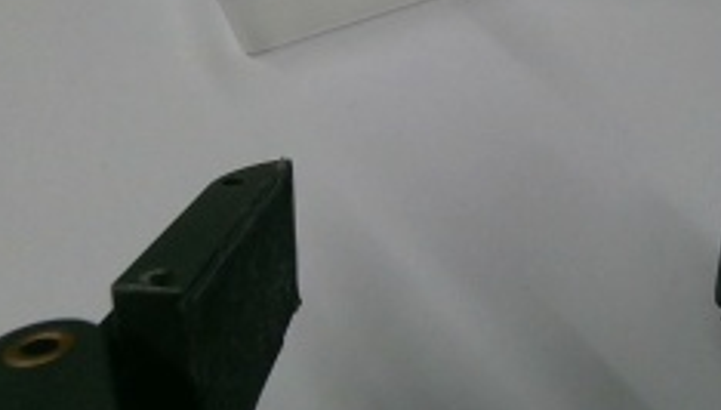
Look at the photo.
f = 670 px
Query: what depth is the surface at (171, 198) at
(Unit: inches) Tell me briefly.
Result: Maybe 6.4 inches.
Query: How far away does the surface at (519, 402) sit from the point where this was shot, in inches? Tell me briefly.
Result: Around 4.8 inches.
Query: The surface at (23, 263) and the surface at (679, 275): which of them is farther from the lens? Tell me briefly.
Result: Looks like the surface at (23, 263).
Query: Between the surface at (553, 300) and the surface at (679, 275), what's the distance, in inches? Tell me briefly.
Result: ~1.0 inches
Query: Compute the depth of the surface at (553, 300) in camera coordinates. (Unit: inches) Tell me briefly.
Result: About 5.1 inches from the camera.
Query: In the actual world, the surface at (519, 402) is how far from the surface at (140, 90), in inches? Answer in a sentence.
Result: The distance is about 5.0 inches.
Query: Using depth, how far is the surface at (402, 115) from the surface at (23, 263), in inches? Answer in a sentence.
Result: I'd say 3.6 inches.
